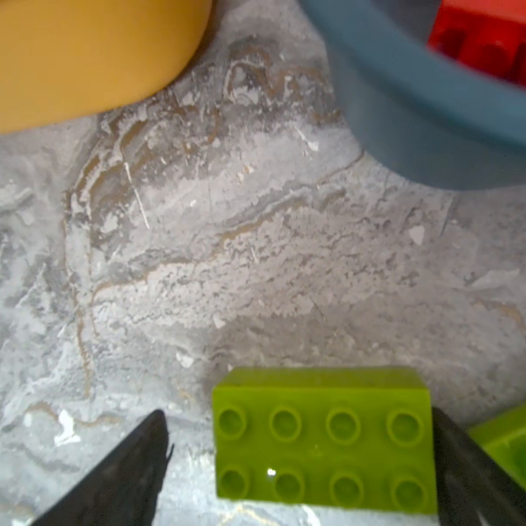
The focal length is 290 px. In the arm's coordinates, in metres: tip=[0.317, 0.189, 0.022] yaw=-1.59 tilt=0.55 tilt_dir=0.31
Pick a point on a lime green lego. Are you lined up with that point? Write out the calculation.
Lime green lego: pixel (324, 437)
Going straight down, the gripper lands at: (290, 425)
Gap right in the picture ≈ 0.012 m
Gap up in the picture ≈ 0.003 m
Picture right, in the arm's axes = (cos(yaw), sin(yaw)) = (cos(-1.59), sin(-1.59)) = (-0.019, -1.000)
Picture up, in the arm's axes = (-sin(yaw), cos(yaw)) = (1.000, -0.019)
Move = gap right × picture right + gap up × picture up = 0.012 × (-0.019, -1.000) + 0.003 × (1.000, -0.019) = (0.003, -0.012) m
Goal = tip + move = (0.317, 0.189) + (0.003, -0.012) = (0.320, 0.177) m
Distance to move = √(0.003² + (-0.012)²) = 0.012 m
Lined up (within 0.02 m)? 0.012 < 0.02, so yes
